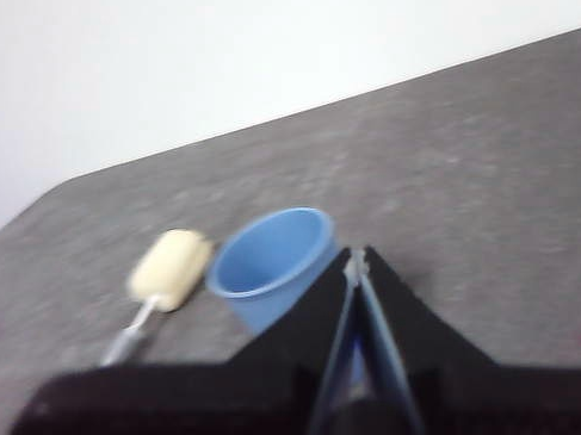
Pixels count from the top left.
**Working rightmost-first in the camera view, which should be grasped before the other, the brush at (164, 279) or the cup at (273, 259)?**
the cup

**If the camera image were mistakenly flipped horizontally, would the cup at (273, 259) appear to the right or left of the gripper?**
right

